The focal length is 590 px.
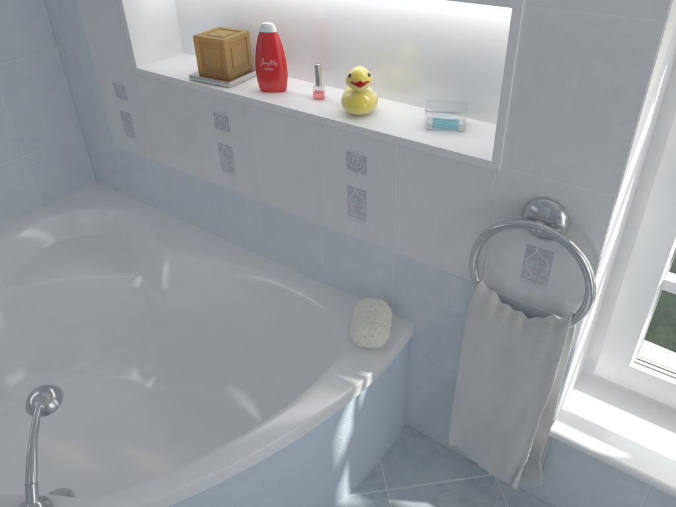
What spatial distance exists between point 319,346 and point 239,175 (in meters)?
0.59

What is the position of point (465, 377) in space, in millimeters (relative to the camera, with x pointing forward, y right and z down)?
(1568, 342, 333)

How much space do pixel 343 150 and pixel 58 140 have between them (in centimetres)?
133

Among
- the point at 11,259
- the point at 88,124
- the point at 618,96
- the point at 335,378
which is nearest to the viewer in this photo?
the point at 618,96

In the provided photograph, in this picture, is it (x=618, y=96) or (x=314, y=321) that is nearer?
(x=618, y=96)

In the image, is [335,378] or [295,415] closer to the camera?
[295,415]

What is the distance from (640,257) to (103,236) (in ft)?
6.11

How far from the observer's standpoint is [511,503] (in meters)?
1.70

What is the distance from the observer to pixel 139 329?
2.10m

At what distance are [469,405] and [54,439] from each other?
1329mm

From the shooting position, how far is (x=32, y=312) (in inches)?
81.0

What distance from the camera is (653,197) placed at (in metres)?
1.30

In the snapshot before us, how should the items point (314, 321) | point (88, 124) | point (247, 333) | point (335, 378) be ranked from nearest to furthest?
point (335, 378), point (314, 321), point (247, 333), point (88, 124)

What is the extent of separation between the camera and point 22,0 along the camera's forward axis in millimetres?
2005

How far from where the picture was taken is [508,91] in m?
1.18

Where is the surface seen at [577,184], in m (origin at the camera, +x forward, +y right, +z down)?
(1.19, 0.49, -0.14)

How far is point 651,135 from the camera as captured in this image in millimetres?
1245

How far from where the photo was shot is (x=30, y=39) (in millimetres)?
2068

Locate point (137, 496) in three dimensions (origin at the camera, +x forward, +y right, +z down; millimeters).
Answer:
(1255, -429, 521)

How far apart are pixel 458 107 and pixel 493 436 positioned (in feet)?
2.89

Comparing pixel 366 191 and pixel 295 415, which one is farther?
pixel 366 191

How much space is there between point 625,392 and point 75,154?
7.00 feet

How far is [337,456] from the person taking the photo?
1596 mm
